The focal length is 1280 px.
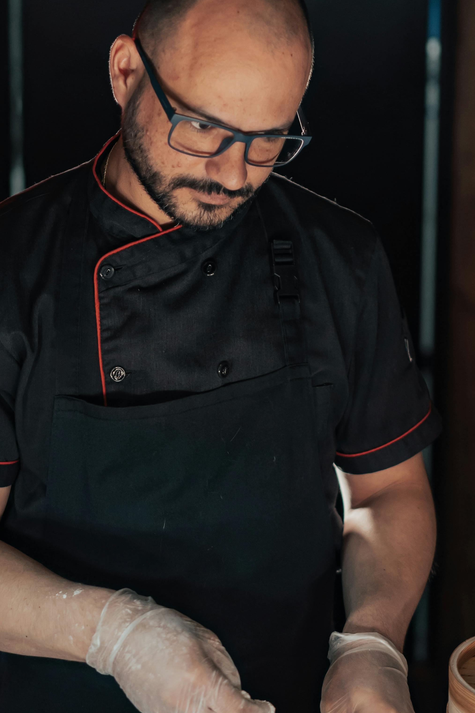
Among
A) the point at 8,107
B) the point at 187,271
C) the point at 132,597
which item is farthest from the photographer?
the point at 8,107

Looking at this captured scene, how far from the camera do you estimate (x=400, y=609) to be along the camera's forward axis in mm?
2092

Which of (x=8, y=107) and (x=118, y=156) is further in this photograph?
(x=8, y=107)

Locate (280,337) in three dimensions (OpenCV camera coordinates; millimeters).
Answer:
(72, -33, 2156)

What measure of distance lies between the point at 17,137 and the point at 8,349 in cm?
160

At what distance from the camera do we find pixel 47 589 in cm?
185

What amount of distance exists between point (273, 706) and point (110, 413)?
0.51m

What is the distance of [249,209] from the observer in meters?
2.25

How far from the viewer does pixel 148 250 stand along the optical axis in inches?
82.8

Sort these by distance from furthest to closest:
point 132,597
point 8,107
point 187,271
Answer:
point 8,107 → point 187,271 → point 132,597

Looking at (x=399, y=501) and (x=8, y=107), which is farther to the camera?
(x=8, y=107)

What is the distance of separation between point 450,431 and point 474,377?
0.56ft

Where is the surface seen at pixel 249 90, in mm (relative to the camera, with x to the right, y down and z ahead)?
(18, -395, 1878)

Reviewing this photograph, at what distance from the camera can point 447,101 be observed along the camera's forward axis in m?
3.55

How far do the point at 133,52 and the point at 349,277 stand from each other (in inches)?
21.5

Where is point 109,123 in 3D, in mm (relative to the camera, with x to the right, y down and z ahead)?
(-357, -649, 3527)

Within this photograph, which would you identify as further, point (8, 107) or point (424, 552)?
point (8, 107)

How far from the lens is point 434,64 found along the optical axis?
356 centimetres

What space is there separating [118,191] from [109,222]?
7cm

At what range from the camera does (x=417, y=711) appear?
383 cm

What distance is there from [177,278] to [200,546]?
0.44 meters

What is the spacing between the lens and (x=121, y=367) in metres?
2.07

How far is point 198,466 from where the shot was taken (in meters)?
2.09
